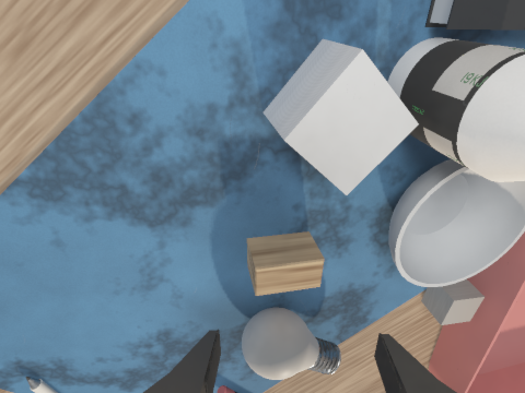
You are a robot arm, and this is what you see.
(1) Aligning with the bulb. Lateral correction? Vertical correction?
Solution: Left by 0.3 centimetres, down by 5.7 centimetres
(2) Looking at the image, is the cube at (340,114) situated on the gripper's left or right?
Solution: Right
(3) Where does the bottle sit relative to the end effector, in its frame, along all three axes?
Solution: Right by 7.1 centimetres, up by 9.2 centimetres, forward by 1.7 centimetres
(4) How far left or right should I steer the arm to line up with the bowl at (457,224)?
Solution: Right by 12.1 centimetres
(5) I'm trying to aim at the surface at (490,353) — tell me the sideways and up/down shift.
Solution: Right by 23.5 centimetres, down by 18.2 centimetres
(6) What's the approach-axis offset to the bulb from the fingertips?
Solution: 5.5 centimetres
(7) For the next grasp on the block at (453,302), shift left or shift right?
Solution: Right
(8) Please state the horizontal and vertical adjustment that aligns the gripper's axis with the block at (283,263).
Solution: Left by 0.6 centimetres, up by 0.5 centimetres
